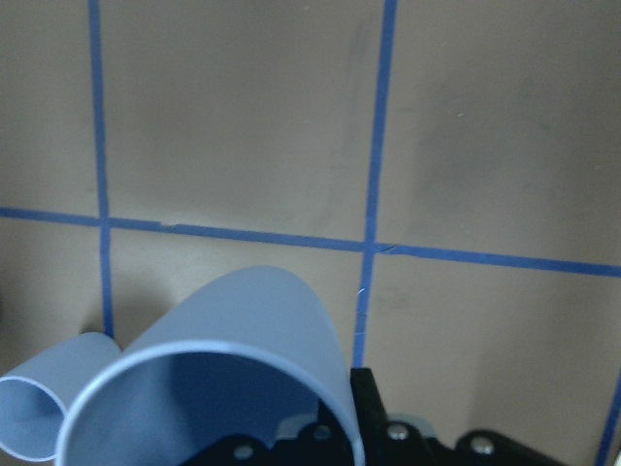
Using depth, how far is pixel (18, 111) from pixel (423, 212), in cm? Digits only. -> 36.9
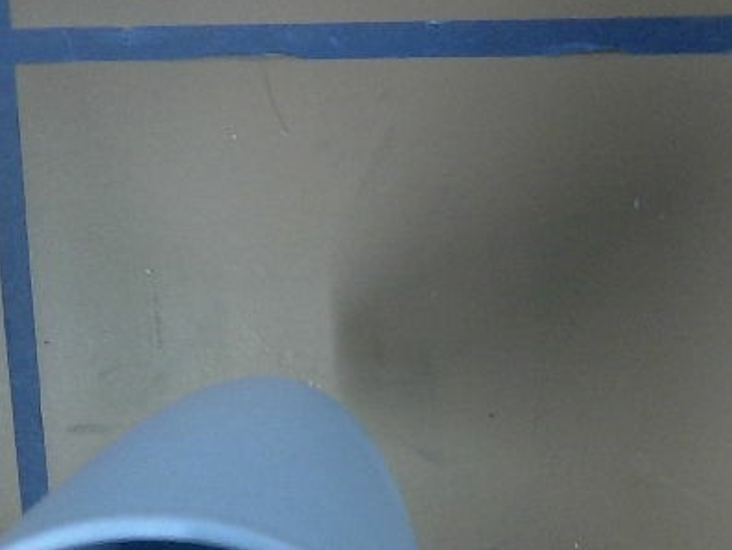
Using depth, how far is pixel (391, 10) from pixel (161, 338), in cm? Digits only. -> 12.0
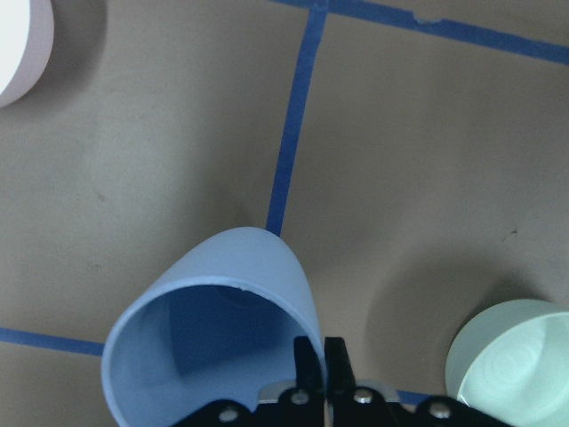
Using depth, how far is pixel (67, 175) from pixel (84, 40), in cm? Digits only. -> 8.0
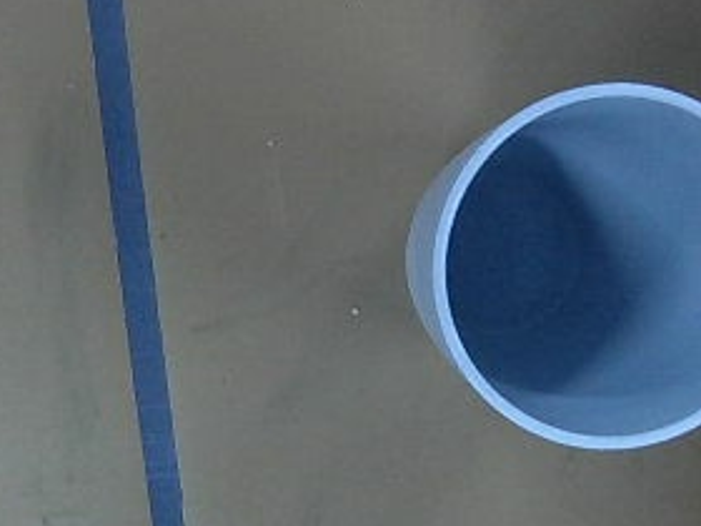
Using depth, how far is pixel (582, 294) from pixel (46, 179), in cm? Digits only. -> 16.2
